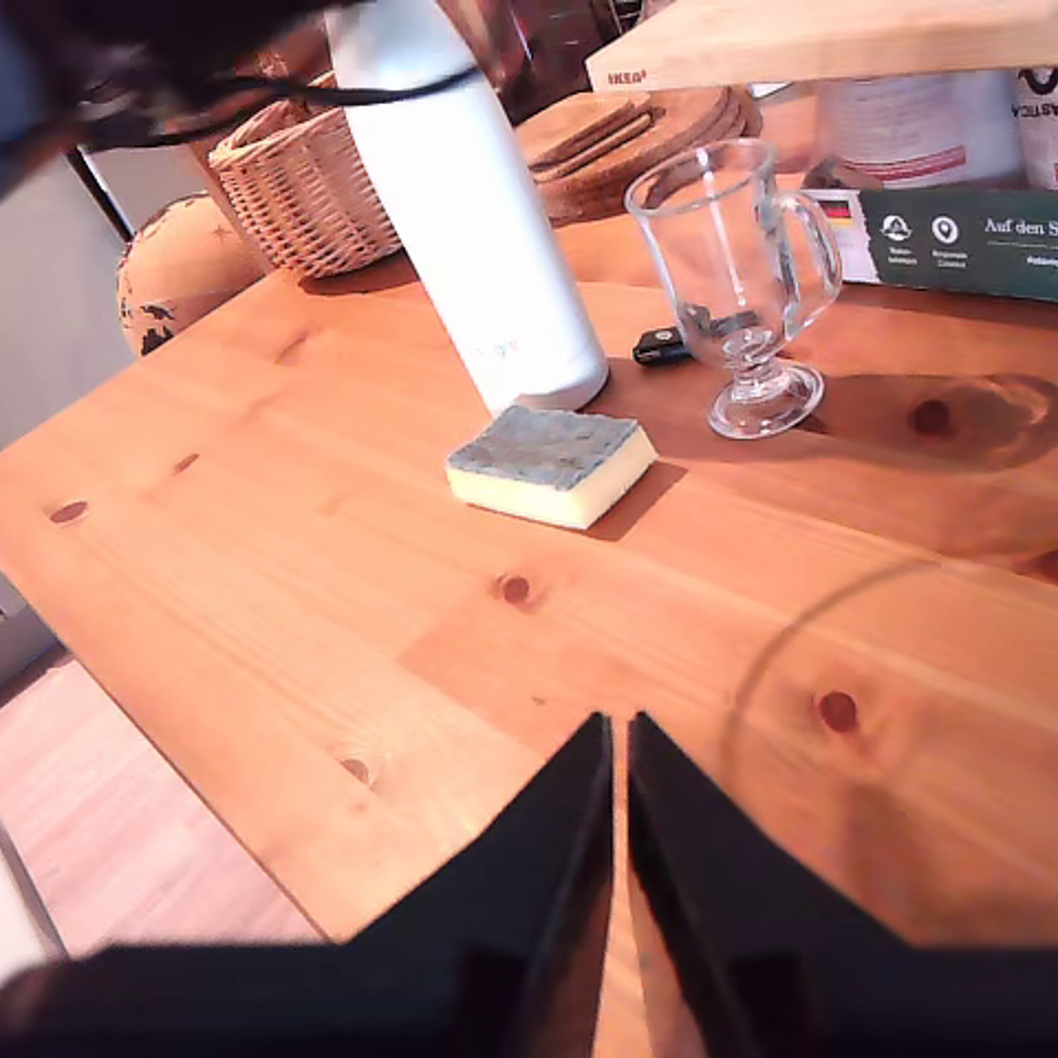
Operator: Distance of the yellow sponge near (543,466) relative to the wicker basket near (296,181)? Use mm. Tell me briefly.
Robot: It comes to 461 mm.
